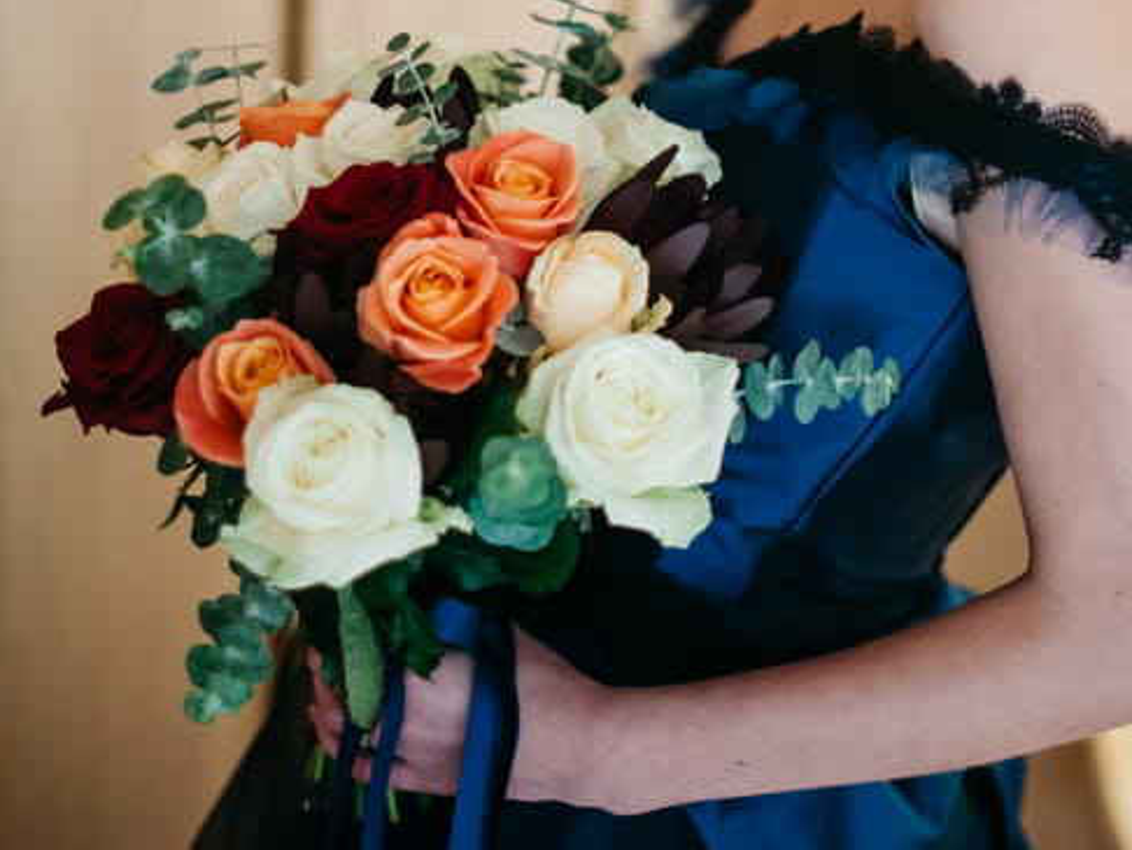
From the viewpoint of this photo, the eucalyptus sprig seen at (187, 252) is six hundred thirty-seven millimetres away.
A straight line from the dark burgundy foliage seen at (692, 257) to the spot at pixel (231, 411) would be one hundred eighty-eight millimetres long.
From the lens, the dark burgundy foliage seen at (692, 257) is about six hundred sixty-seven millimetres away.
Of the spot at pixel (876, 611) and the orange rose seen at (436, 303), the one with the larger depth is the spot at pixel (876, 611).
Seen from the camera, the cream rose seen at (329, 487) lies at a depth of five hundred ninety millimetres.
